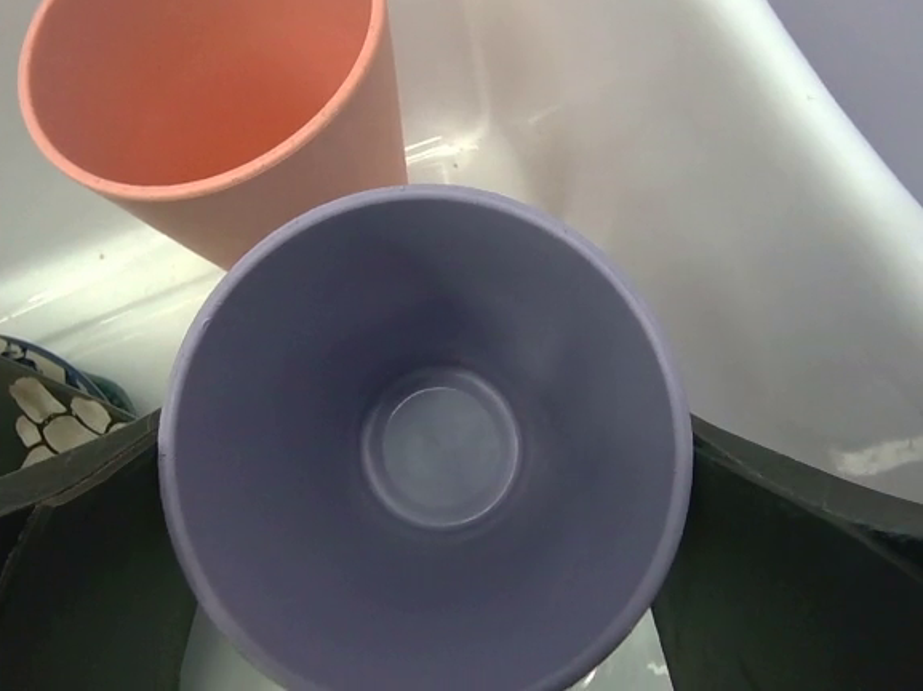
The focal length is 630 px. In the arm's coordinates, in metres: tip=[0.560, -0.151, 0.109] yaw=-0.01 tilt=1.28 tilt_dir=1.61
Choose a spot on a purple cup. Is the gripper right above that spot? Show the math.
Purple cup: at (427, 431)
Where the gripper would land: (434, 420)
Gap right in the picture ≈ -0.002 m
Gap up in the picture ≈ -0.003 m
Picture right, in the arm's axes = (cos(yaw), sin(yaw)) = (cos(-0.01), sin(-0.01)) = (1.000, -0.010)
Picture up, in the arm's axes = (-sin(yaw), cos(yaw)) = (0.010, 1.000)
Move = gap right · picture right + gap up · picture up = -0.002 · (1.000, -0.010) + (-0.003) · (0.010, 1.000) = (-0.002, -0.003) m
Goal = tip + move = (0.560, -0.151) + (-0.002, -0.003) = (0.558, -0.154) m
Distance to move = √((-0.002)² + (-0.003)²) = 0.004 m
Lined up (within 0.02 m)? 0.004 < 0.02, so yes
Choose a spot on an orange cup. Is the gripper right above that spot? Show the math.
Orange cup: at (210, 82)
Where the gripper would land: (434, 420)
Gap right in the picture ≈ -0.061 m
Gap up in the picture ≈ 0.096 m
Picture right, in the arm's axes = (cos(yaw), sin(yaw)) = (cos(-0.01), sin(-0.01)) = (1.000, -0.010)
Picture up, in the arm's axes = (-sin(yaw), cos(yaw)) = (0.010, 1.000)
Move = gap right · picture right + gap up · picture up = -0.061 · (1.000, -0.010) + 0.096 · (0.010, 1.000) = (-0.060, 0.097) m
Goal = tip + move = (0.560, -0.151) + (-0.060, 0.097) = (0.500, -0.054) m
Distance to move = √((-0.060)² + 0.097²) = 0.114 m
Lined up (within 0.02 m)? 0.114 ≥ 0.02, so no
